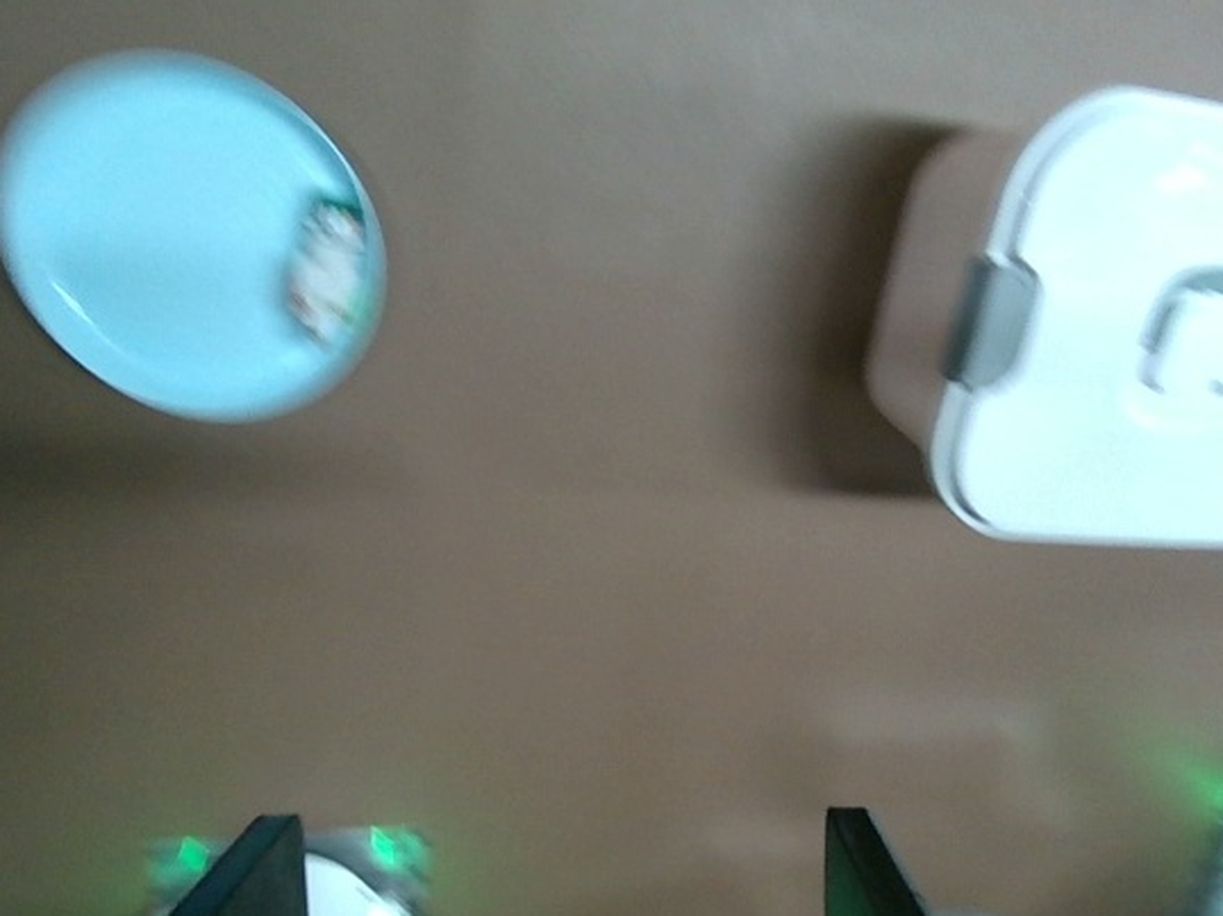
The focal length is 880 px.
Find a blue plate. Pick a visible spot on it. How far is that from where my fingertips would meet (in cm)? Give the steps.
Where the fingertips would meet: at (570, 831), depth ≈ 16.4 cm
Blue plate: at (155, 180), depth ≈ 46.5 cm
Ahead = object depth - fingertip depth = 46.5 - 16.4 = 30.1 cm
Right of the fingertips ≈ -24.0 cm
Down from the fingertips ≈ -23.1 cm
Straight-line distance = √(ahead² + right² + down²) = √(30.1² + (-24.0)² + (-23.1)²) = 44.9 cm
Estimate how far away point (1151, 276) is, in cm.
45.6
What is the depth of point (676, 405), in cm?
59.0
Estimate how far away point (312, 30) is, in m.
0.457
